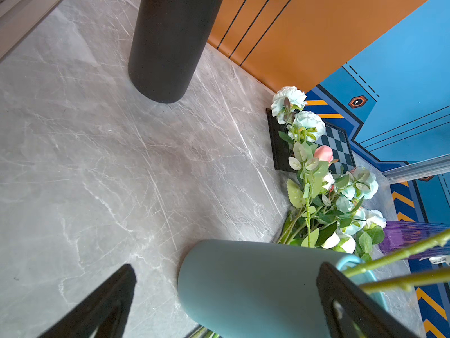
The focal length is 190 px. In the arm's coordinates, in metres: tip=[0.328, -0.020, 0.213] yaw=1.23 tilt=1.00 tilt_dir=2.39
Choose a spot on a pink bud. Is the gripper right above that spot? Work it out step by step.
Pink bud: pixel (324, 153)
Going straight down, the gripper lands at: (147, 261)
Gap right in the picture ~ 0.320 m
Gap up in the picture ~ 0.198 m
Picture right, in the arm's axes = (cos(yaw), sin(yaw)) = (cos(1.23), sin(1.23)) = (0.334, 0.942)
Picture up, in the arm's axes = (-sin(yaw), cos(yaw)) = (-0.942, 0.334)
Move = gap right * picture right + gap up * picture up = 0.320 * (0.334, 0.942) + 0.198 * (-0.942, 0.334) = (-0.080, 0.368) m
Target = tip + move = (0.328, -0.020) + (-0.080, 0.368) = (0.248, 0.348) m
Distance to move = sqrt((-0.080)**2 + 0.368**2) = 0.377 m
Lined up (within 0.02 m)? 0.377 >= 0.02, so no
